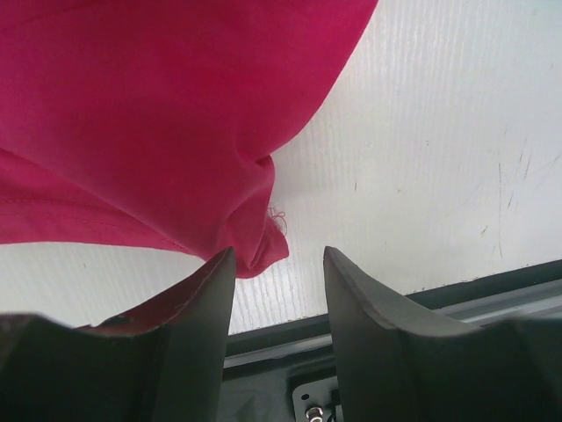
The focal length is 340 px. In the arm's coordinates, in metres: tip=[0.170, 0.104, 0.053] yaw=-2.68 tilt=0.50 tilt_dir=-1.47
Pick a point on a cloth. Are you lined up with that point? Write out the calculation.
Cloth: at (147, 112)
Where the gripper would land: (269, 223)
Offset right in the picture ≈ -0.051 m
Offset up in the picture ≈ 0.055 m
Picture right, in the arm's axes = (cos(yaw), sin(yaw)) = (cos(-2.68), sin(-2.68)) = (-0.895, -0.445)
Picture up, in the arm's axes = (-sin(yaw), cos(yaw)) = (0.445, -0.895)
Move = offset right × picture right + offset up × picture up = -0.051 × (-0.895, -0.445) + 0.055 × (0.445, -0.895) = (0.070, -0.027) m
New position = tip + move = (0.170, 0.104) + (0.070, -0.027) = (0.240, 0.077) m
Distance to move = √(0.070² + (-0.027)²) = 0.075 m
Lined up (within 0.02 m)? 0.075 ≥ 0.02, so no
